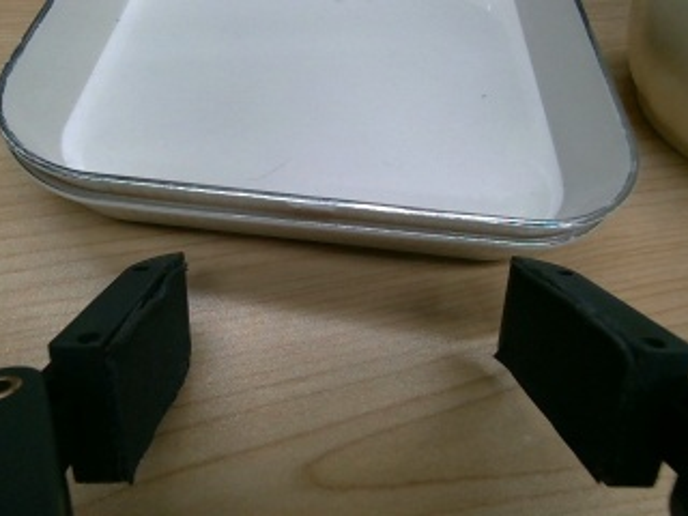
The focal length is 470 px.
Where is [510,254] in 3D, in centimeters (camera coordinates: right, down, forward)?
(3.8, -0.1, 11.1)

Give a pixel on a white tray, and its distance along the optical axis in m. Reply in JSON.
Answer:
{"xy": [319, 119], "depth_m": 0.136}

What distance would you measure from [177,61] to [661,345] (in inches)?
5.51

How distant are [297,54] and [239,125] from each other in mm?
36

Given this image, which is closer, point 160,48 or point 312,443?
point 312,443

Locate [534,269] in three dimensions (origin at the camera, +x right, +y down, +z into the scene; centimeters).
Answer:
(3.5, 0.2, 9.0)

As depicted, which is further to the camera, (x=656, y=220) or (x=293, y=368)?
(x=656, y=220)

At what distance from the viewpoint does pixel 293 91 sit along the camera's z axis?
0.140 meters

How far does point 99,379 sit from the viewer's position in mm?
59

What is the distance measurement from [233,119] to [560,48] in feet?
0.338

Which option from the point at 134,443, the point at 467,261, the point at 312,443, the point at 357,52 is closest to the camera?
the point at 134,443

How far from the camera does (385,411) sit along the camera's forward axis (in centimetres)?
10.2

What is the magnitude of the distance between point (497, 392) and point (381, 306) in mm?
32

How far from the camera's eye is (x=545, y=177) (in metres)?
0.137

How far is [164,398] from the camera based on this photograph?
0.076 metres

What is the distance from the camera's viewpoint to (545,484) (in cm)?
10.0

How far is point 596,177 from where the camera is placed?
0.404 feet

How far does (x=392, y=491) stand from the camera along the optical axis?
0.094 metres
